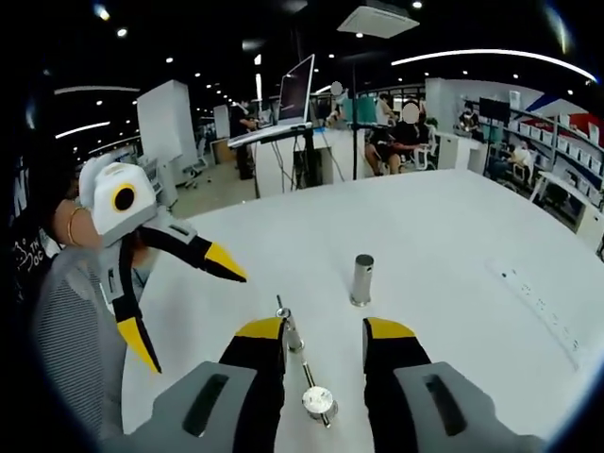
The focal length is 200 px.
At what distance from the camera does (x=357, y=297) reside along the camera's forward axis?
22.5 cm

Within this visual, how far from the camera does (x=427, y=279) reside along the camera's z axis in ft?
0.809

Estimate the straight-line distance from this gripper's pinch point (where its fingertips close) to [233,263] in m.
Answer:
0.108

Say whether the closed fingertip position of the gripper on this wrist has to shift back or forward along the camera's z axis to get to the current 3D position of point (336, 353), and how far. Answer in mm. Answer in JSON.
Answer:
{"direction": "forward", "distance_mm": 52}

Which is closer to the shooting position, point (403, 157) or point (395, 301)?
point (395, 301)

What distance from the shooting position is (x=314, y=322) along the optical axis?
0.214 meters

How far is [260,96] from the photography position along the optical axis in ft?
13.276

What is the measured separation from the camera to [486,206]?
1.379 feet

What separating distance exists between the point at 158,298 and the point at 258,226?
0.815ft

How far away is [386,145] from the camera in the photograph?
2002mm

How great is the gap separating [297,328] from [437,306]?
0.571 feet

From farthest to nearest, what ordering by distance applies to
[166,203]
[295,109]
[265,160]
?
[166,203] → [265,160] → [295,109]

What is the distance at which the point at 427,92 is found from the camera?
3.616 m

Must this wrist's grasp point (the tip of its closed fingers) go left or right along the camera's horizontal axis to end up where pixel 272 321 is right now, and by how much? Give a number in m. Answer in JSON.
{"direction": "left", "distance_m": 0.026}

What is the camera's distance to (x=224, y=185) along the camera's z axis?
317.0 centimetres

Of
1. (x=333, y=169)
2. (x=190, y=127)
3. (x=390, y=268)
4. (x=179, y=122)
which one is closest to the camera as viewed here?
(x=390, y=268)

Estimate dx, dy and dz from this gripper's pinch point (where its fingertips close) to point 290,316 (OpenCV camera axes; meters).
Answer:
(-0.024, 0.007, 0.027)

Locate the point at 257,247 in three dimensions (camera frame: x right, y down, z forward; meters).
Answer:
(-0.101, 0.028, 0.345)

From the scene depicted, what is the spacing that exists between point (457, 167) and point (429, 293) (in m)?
3.263

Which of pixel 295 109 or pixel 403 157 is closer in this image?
pixel 295 109

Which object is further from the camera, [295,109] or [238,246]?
[295,109]

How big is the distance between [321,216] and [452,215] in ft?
1.008

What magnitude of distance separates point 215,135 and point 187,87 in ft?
4.944

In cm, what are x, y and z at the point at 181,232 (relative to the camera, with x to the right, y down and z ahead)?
(-14.1, 0.1, 18.1)

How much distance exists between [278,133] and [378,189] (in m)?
0.335

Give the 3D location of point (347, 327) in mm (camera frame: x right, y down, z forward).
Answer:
(37, 106, 205)

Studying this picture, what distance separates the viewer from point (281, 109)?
745 millimetres
